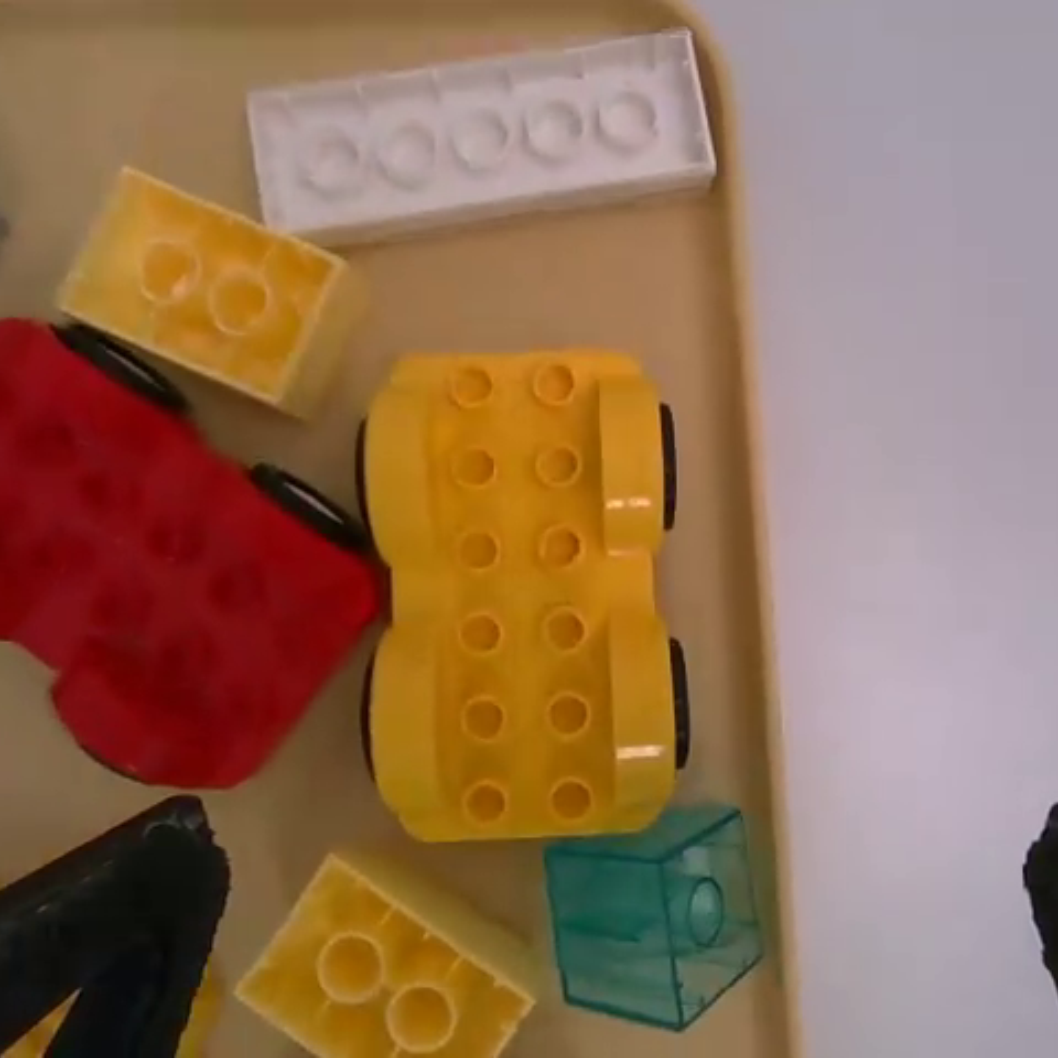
[request] If the photo is trimmed a little at a time from the bottom, which of the block at (375, 155) or the translucent teal brick at (655, 926) gets cut off first?
[reply] the translucent teal brick
[request] To swap the places of the black wheel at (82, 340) and the translucent teal brick at (655, 926), which way in the image must the translucent teal brick at (655, 926) move, left or right?
[reply] left
[request] If I push the tray at (54, 93) from its right side, will it move away from the centre or toward the centre of the photo?
[reply] away from the centre
[request] To grab the black wheel, should the gripper move toward the right or left side of the image?
[reply] left
